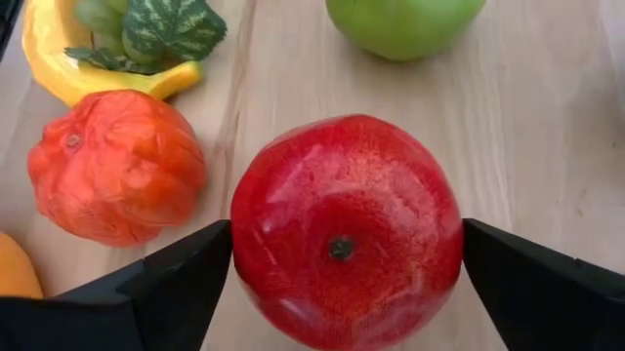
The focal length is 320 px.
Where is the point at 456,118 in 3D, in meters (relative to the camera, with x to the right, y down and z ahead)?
(0.071, -0.029, 0.156)

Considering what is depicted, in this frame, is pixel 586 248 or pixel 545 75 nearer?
pixel 586 248

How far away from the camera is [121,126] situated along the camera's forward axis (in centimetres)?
13.3

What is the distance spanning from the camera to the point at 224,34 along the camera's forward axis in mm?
196

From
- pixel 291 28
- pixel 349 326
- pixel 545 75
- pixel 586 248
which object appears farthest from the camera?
pixel 291 28

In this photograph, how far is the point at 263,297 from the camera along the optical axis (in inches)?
3.46

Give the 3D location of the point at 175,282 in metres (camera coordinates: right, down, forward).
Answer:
(-0.031, 0.024, 0.071)

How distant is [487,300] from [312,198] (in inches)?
2.33

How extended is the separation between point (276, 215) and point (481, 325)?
4.08 inches

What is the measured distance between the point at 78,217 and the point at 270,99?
0.364ft

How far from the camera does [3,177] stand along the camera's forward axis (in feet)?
0.733

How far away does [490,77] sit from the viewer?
0.157m

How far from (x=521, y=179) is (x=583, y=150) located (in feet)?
0.094

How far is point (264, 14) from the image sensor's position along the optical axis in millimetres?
206

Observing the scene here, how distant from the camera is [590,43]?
150 millimetres

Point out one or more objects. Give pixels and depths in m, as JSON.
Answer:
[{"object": "red apple", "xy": [346, 231], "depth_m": 0.082}]

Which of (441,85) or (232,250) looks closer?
(232,250)

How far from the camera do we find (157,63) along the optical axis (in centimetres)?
19.3
